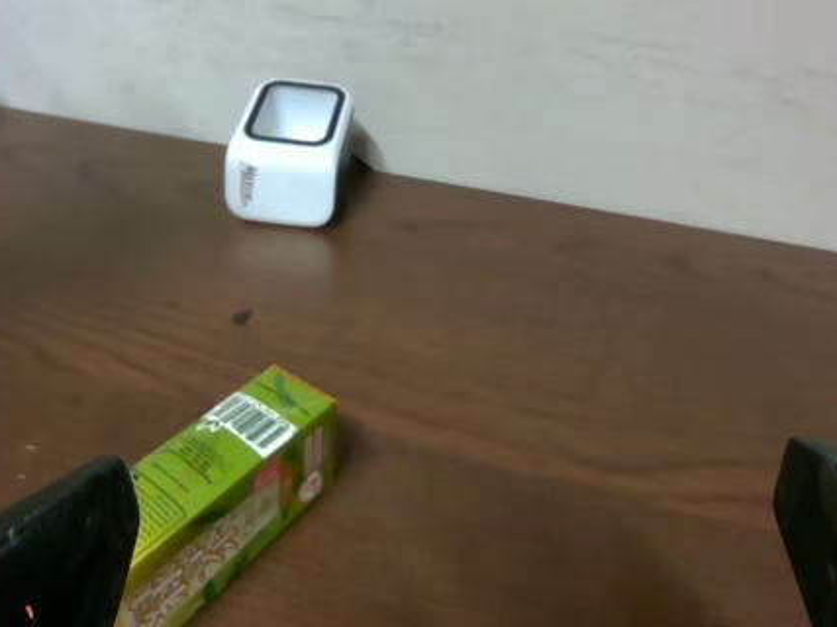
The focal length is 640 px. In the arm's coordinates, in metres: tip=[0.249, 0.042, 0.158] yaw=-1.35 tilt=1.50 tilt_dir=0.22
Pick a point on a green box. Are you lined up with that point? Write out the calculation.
Green box: at (234, 479)
Going straight down, the gripper lands: below the picture
Gap right in the picture ≈ -0.064 m
Gap up in the picture ≈ 0.092 m
Picture right, in the arm's axes = (cos(yaw), sin(yaw)) = (cos(-1.35), sin(-1.35)) = (0.219, -0.976)
Picture up, in the arm's axes = (-sin(yaw), cos(yaw)) = (0.976, 0.219)
Move = gap right × picture right + gap up × picture up = -0.064 × (0.219, -0.976) + 0.092 × (0.976, 0.219) = (0.076, 0.083) m
Target = tip + move = (0.249, 0.042) + (0.076, 0.083) = (0.325, 0.125) m
Length of the move = √(0.076² + 0.083²) = 0.113 m
Lined up (within 0.02 m)? 0.113 ≥ 0.02, so no
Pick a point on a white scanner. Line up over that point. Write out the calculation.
White scanner: at (289, 140)
Going straight down, the gripper lands: below the picture
Gap right in the picture ≈ -0.114 m
Gap up in the picture ≈ 0.408 m
Picture right, in the arm's axes = (cos(yaw), sin(yaw)) = (cos(-1.35), sin(-1.35)) = (0.219, -0.976)
Picture up, in the arm's axes = (-sin(yaw), cos(yaw)) = (0.976, 0.219)
Move = gap right × picture right + gap up × picture up = -0.114 × (0.219, -0.976) + 0.408 × (0.976, 0.219) = (0.373, 0.201) m
Target = tip + move = (0.249, 0.042) + (0.373, 0.201) = (0.622, 0.243) m
Length of the move = √(0.373² + 0.201²) = 0.424 m
Lined up before the move (within 0.02 m)? 0.424 ≥ 0.02, so no
